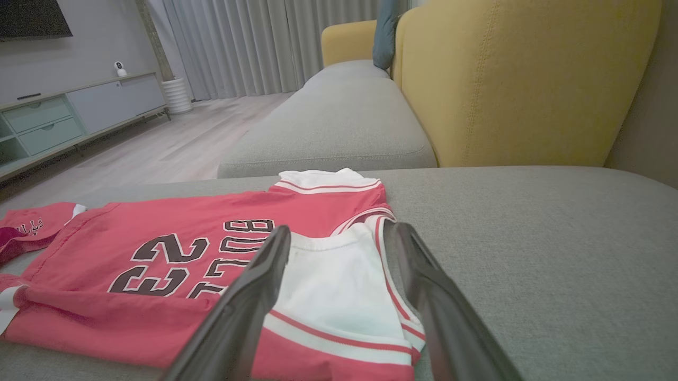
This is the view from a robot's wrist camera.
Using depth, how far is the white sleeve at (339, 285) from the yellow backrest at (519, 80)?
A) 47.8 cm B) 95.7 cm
A
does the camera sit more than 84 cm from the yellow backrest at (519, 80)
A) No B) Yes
A
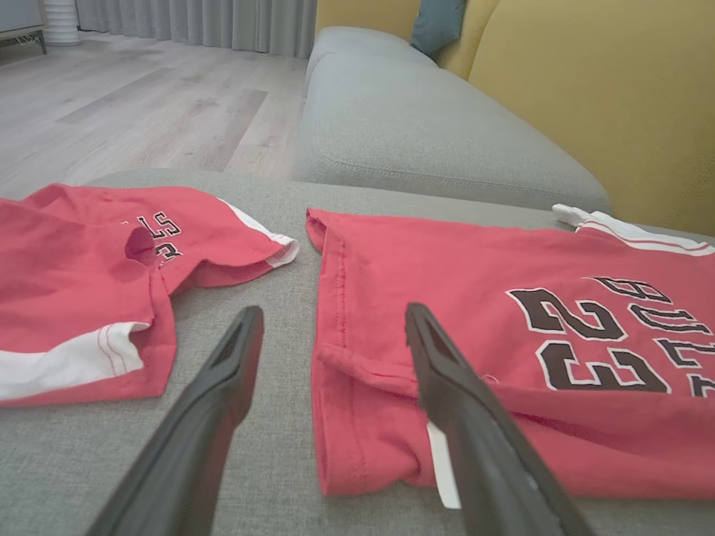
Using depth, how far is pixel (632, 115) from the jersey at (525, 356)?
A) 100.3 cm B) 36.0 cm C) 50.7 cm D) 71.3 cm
D
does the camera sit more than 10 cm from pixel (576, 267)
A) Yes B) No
A
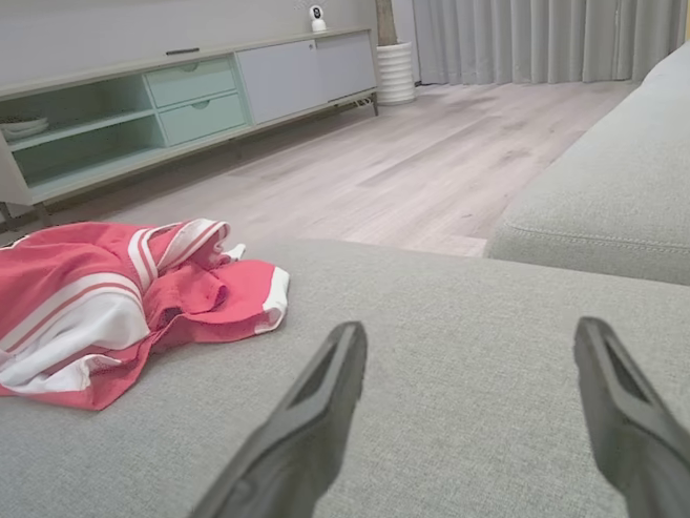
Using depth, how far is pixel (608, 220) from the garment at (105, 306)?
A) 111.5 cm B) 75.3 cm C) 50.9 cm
C
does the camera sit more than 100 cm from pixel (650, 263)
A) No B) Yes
A
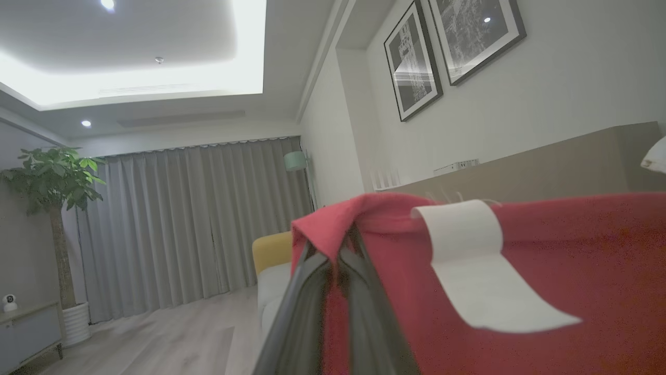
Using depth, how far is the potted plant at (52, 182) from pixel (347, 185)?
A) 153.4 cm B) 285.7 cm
B
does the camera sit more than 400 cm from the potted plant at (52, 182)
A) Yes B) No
B
